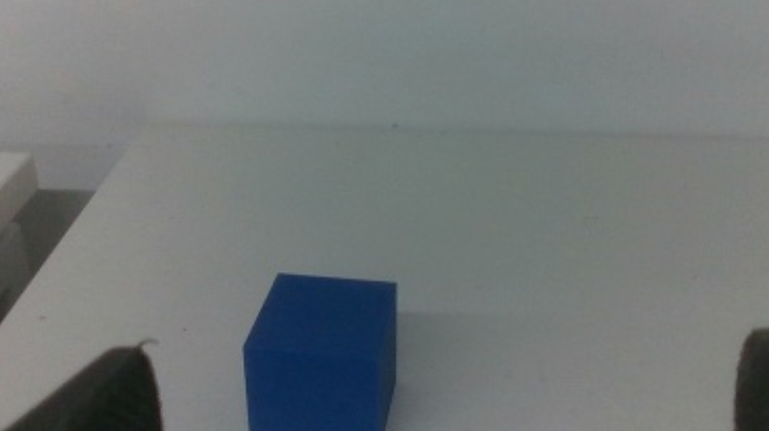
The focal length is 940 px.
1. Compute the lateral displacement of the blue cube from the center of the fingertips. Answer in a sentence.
Measured left/right from the fingertips, the blue cube sits 1.5 inches to the left.
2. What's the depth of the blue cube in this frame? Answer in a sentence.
The picture puts the blue cube at a depth of 13.4 inches.
